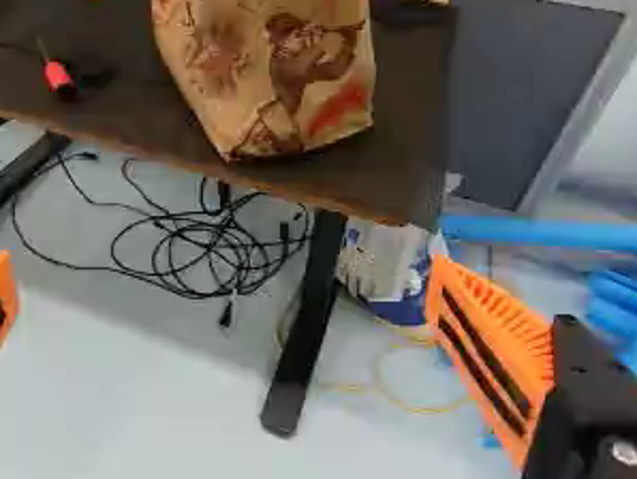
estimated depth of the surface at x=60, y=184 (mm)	1311
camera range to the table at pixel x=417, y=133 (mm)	602
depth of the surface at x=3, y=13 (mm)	673
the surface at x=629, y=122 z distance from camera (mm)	1068
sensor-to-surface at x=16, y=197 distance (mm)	1260
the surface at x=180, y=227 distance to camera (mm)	1275
